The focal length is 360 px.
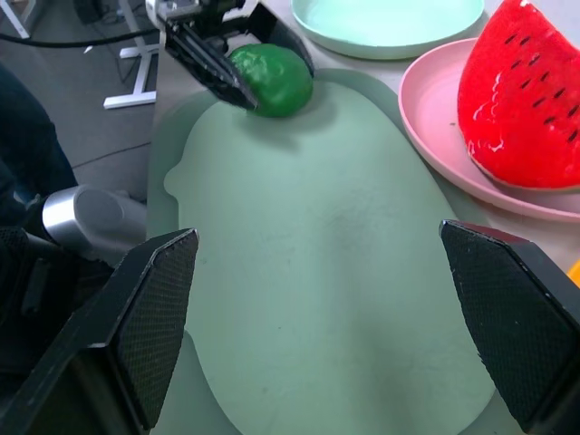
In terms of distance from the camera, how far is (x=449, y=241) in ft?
0.319

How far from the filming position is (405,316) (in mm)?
184

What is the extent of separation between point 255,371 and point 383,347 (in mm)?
65

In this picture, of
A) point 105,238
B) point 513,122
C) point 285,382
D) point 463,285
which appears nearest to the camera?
point 463,285

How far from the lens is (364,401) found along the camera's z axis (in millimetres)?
162

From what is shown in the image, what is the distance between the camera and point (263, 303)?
0.197 metres

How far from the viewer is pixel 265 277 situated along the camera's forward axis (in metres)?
0.207

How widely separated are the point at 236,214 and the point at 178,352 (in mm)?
157

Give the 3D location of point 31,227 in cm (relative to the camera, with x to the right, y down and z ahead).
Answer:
(-28.0, 1.2, 39.0)

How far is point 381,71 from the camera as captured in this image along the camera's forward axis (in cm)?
32.0

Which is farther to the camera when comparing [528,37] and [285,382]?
[528,37]

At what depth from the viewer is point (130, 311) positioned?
0.198 ft

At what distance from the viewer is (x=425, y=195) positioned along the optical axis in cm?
23.0

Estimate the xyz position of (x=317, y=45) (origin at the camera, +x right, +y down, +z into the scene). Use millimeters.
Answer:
(32, -170, 354)

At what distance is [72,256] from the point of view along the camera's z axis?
14.94 inches

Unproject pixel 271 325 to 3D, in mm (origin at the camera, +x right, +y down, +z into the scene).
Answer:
(-7, 58, 189)

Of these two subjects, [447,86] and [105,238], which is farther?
[105,238]

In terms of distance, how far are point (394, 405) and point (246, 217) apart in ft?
0.443

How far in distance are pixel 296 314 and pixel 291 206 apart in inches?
2.91

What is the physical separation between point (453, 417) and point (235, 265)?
0.436ft

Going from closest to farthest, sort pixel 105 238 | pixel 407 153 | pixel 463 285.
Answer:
pixel 463 285 < pixel 407 153 < pixel 105 238

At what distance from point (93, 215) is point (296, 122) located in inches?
10.43

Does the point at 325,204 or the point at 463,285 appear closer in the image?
the point at 463,285
